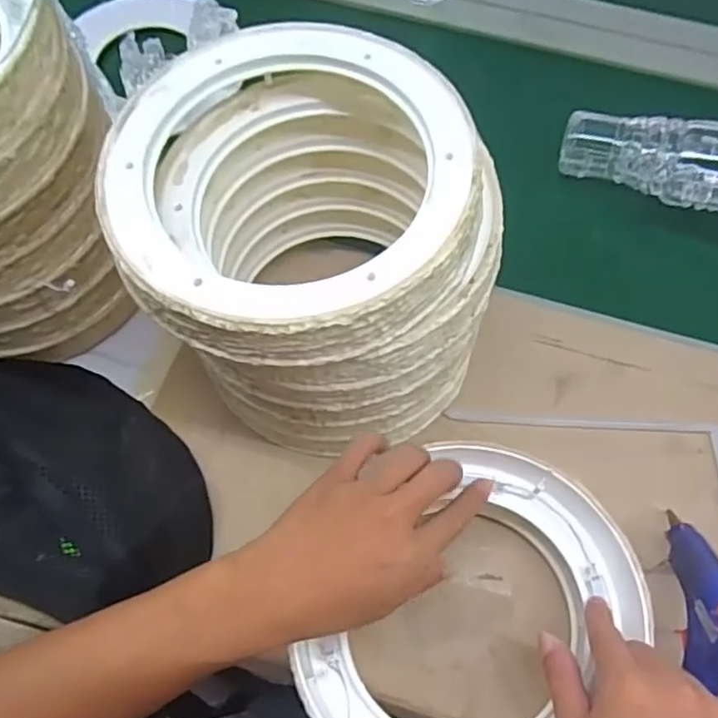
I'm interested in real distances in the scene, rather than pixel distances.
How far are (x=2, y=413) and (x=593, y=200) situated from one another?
75.6cm

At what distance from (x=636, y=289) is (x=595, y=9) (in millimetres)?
334

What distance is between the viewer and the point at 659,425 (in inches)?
18.95

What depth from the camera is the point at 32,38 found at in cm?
36.6

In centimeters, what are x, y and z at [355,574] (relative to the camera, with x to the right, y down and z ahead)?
(-0.2, 11.6, 32.7)

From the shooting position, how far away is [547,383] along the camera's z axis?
0.496 meters

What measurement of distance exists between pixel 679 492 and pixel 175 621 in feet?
1.200

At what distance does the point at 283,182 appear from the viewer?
0.478 m

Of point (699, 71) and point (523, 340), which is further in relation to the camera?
point (699, 71)

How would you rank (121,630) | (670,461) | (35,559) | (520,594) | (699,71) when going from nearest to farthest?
1. (121,630)
2. (35,559)
3. (520,594)
4. (670,461)
5. (699,71)

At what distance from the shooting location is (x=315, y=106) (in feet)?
1.437

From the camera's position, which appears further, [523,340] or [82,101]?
[523,340]

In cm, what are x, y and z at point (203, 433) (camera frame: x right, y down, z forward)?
(-11.9, 5.8, 48.4)

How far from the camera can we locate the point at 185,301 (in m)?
0.317

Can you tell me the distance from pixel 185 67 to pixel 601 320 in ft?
1.159

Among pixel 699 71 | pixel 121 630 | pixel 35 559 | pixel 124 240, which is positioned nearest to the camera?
pixel 121 630

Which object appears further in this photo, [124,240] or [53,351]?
[53,351]

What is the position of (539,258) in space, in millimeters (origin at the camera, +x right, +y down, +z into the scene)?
(267, -145, 943)

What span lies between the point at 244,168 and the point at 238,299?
0.533 ft

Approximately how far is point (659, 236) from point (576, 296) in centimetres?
14.1

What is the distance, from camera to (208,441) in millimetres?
480

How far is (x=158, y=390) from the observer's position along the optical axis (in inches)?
20.05

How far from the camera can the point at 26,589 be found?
0.381m
